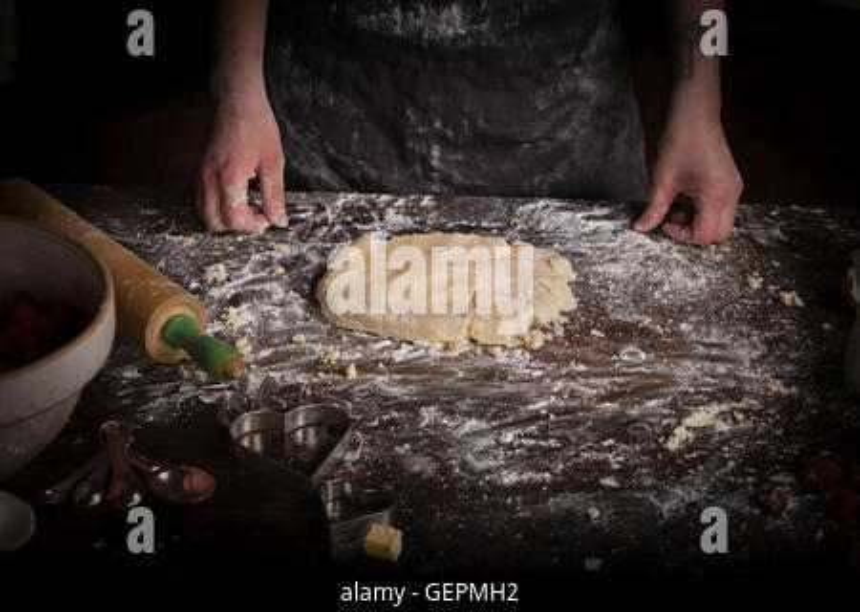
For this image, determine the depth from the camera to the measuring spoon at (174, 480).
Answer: About 99.4 centimeters
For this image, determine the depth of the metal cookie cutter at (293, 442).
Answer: About 104.1 centimeters
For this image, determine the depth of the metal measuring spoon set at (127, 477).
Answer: About 99.4 centimeters
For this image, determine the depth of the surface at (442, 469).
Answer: About 101.9 centimeters
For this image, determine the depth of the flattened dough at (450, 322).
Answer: About 115.5 centimeters
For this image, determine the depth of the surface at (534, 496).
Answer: About 99.6 centimeters
